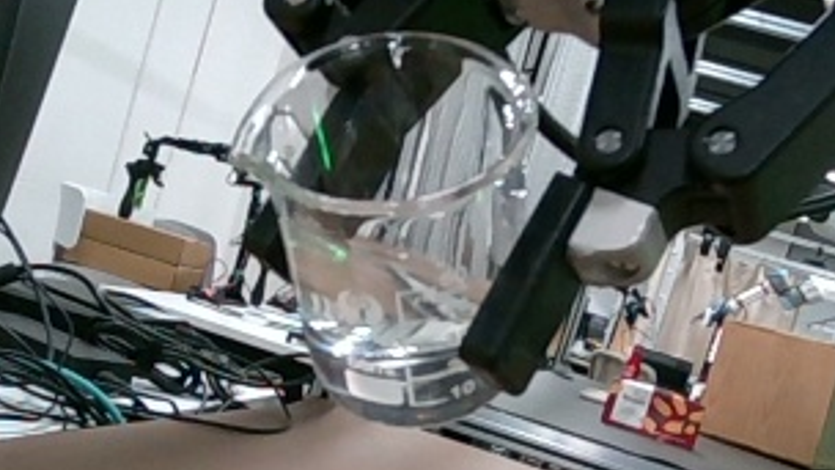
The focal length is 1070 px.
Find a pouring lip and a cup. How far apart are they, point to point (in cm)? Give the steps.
Pouring lip: at (523, 103), depth ~ 20.0 cm
Cup: at (391, 144), depth ~ 21.4 cm
Difference across the image ~ 2.6 cm
Depth difference = 21.4 - 20.0 = 1.4 cm
Distance = sqrt(difference across the image**2 + depth difference**2) = sqrt(2.6**2 + 1.4**2) = 3.0 cm
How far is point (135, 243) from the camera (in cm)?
260.3
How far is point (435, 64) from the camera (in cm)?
21.0
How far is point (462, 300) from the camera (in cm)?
20.5
